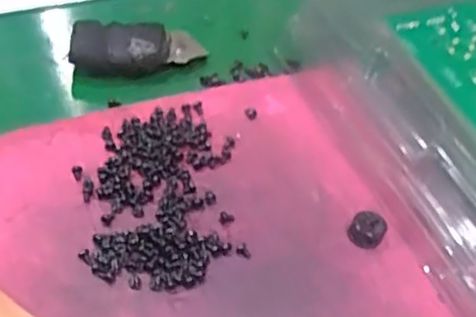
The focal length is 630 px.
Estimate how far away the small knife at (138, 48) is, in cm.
34.0
